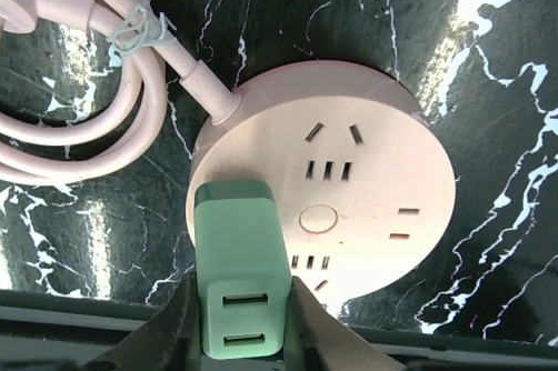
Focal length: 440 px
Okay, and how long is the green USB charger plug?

approx. 56 millimetres

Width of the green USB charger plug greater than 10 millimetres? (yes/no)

yes

